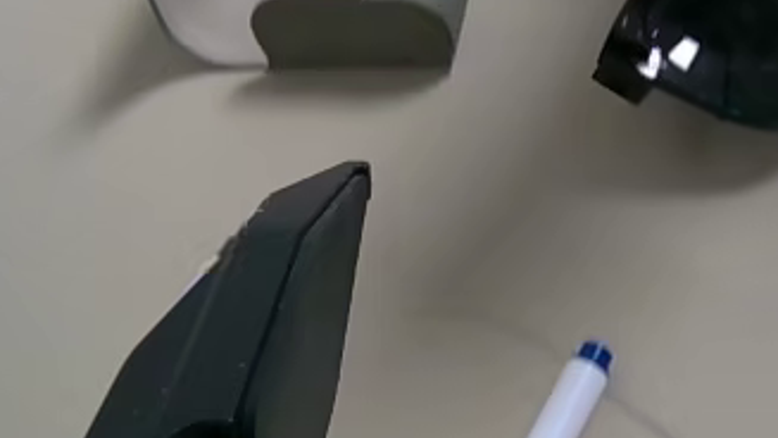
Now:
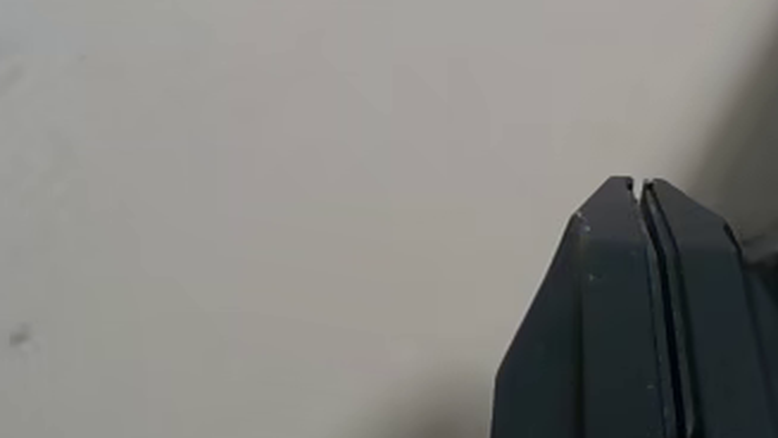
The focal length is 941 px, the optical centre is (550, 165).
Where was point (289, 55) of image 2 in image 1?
out of view
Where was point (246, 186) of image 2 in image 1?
out of view
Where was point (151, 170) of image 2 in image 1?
out of view
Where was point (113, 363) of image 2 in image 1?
out of view
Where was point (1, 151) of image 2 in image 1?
out of view
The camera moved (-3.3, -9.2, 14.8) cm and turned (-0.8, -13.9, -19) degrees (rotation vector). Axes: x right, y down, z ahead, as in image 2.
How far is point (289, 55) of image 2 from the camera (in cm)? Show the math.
Match in image 1: out of view, so can't triangulate
Depth ≈ 21.7 cm
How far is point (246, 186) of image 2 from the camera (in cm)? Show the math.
Match in image 1: out of view, so can't triangulate
Depth ≈ 19.3 cm
